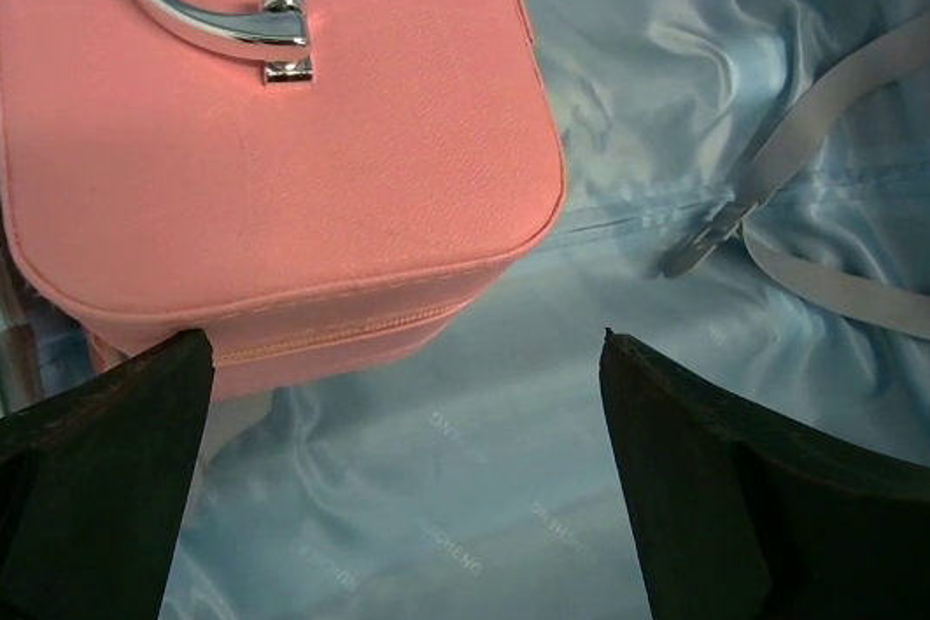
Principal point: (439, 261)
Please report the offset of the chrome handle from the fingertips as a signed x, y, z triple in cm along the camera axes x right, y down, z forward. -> (-3.0, -6.8, 0.0)
